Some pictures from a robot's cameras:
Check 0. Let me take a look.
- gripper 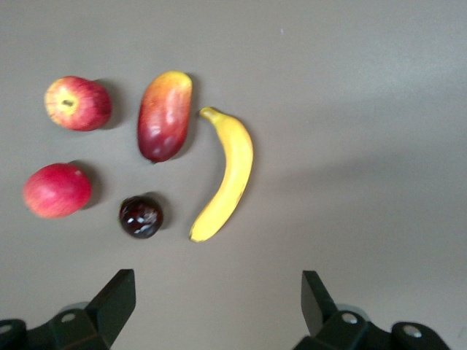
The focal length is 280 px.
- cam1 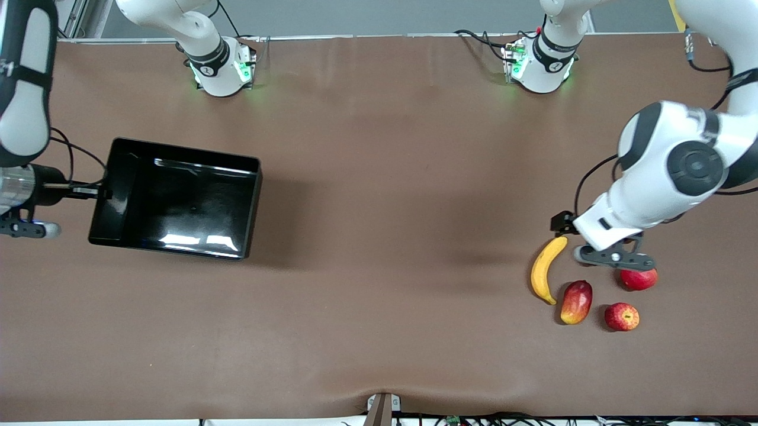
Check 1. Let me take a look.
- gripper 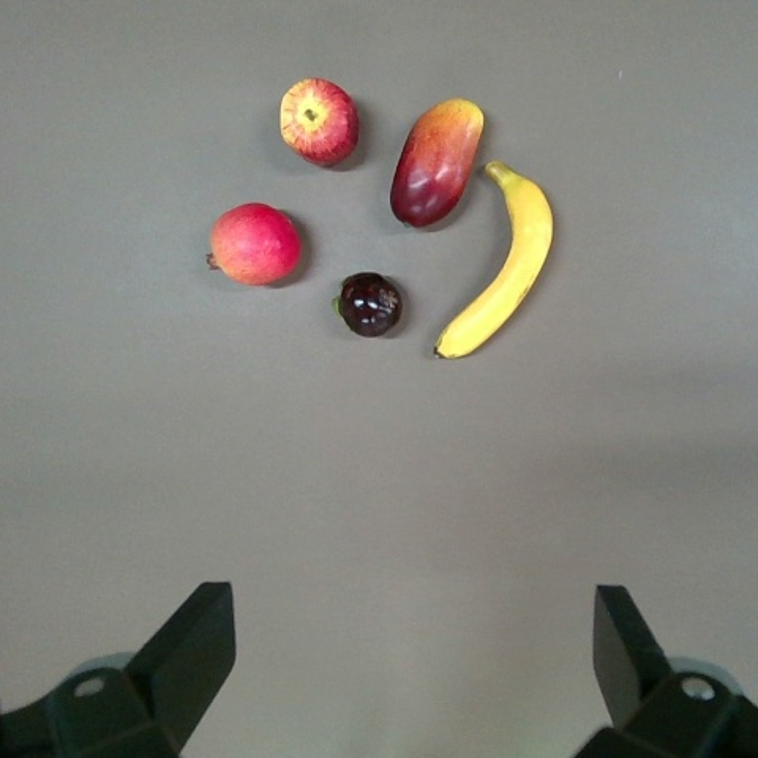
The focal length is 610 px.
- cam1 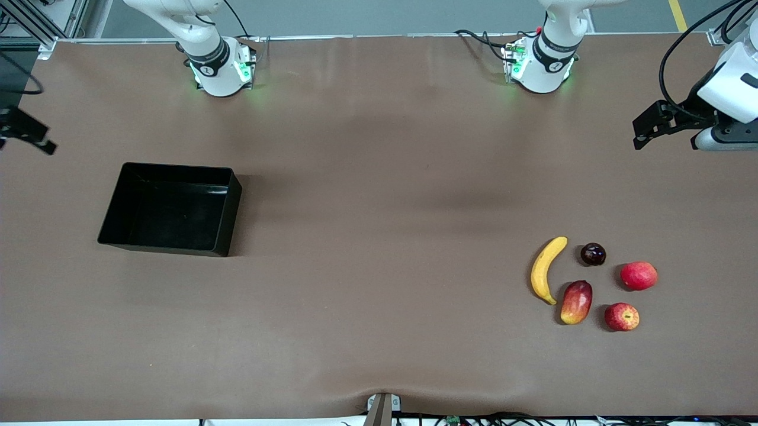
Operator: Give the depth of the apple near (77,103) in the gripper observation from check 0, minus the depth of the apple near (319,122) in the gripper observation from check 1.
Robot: -7.4 inches.
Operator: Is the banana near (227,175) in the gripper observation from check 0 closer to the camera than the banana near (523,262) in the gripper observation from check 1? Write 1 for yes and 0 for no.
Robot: 1
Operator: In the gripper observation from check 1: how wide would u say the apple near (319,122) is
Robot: 2.6 inches.
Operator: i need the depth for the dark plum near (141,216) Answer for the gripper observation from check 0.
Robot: 14.9 inches.
